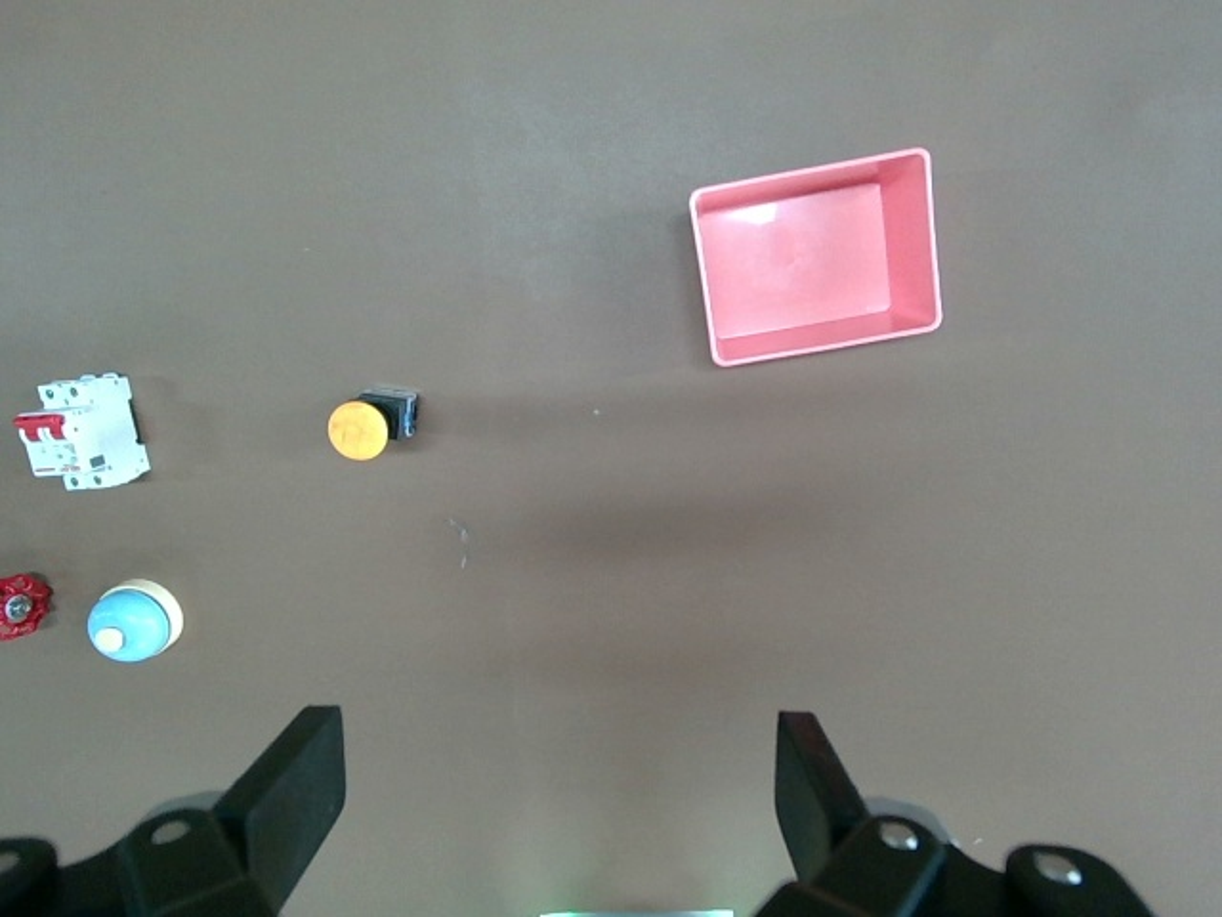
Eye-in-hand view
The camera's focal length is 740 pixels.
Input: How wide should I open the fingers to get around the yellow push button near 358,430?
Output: 3.9 cm
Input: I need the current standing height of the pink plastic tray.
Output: 5.7 cm
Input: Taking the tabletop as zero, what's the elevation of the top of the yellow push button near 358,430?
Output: 8.0 cm
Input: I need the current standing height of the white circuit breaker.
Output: 5.6 cm
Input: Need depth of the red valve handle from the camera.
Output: 56.8 cm
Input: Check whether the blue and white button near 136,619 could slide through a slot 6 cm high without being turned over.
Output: yes
